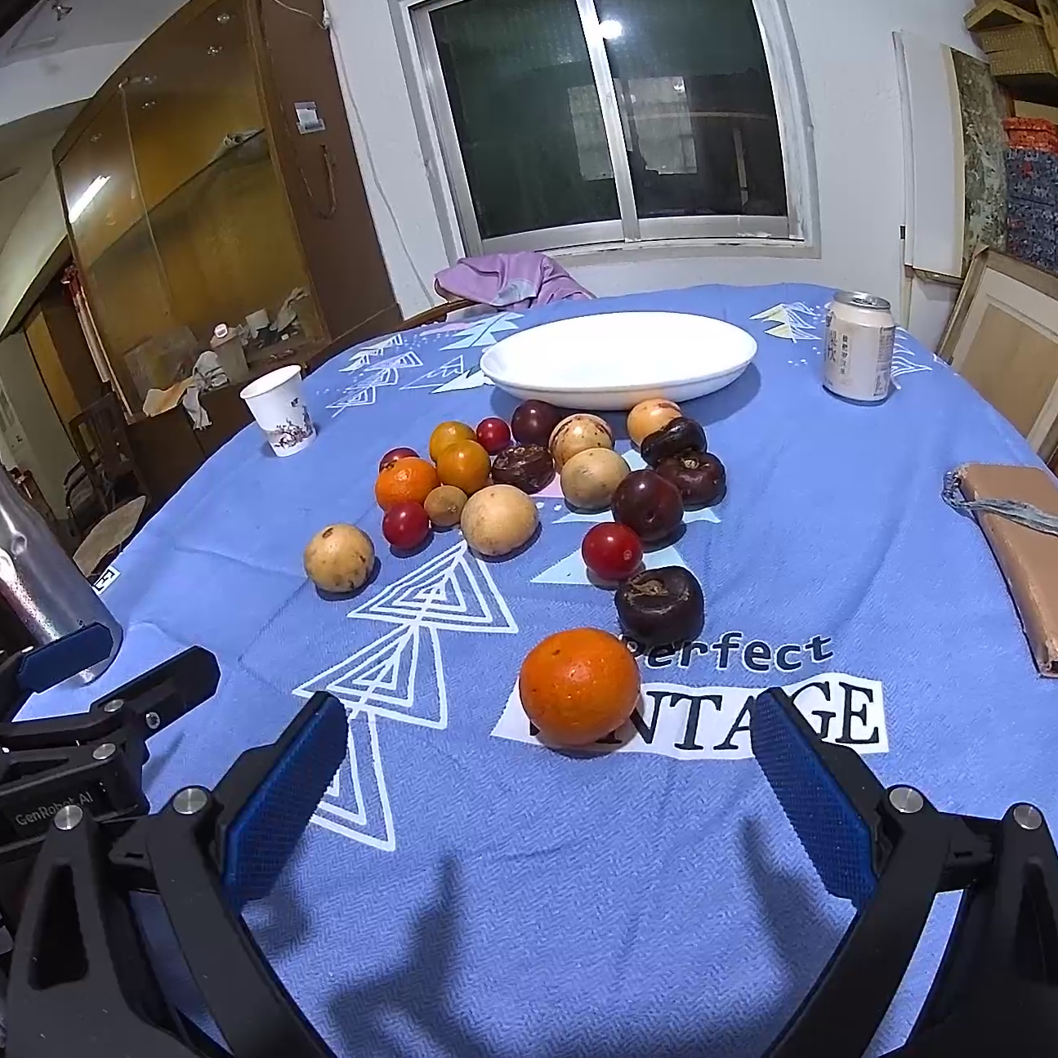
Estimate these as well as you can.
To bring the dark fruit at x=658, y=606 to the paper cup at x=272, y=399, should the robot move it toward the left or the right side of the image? Left.
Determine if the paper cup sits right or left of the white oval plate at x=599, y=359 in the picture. Left.
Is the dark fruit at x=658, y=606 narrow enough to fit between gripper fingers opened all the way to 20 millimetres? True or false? False.
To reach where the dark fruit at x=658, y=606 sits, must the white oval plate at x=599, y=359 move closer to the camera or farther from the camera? Closer.
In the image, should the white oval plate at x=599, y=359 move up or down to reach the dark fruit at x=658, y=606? Down.
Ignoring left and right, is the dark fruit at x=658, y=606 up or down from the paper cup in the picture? Down.
